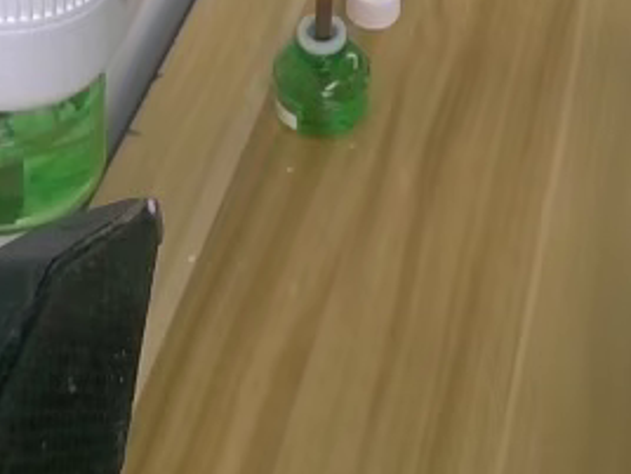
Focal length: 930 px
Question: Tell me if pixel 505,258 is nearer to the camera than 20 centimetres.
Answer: No

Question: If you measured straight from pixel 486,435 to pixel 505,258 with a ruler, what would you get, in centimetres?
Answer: 7.6 centimetres

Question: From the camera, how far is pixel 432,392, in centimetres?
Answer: 35.7 centimetres

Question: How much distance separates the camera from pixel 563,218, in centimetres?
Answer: 39.2 centimetres

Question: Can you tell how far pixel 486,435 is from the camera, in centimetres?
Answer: 34.7 centimetres

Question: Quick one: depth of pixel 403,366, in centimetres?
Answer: 36.2 centimetres

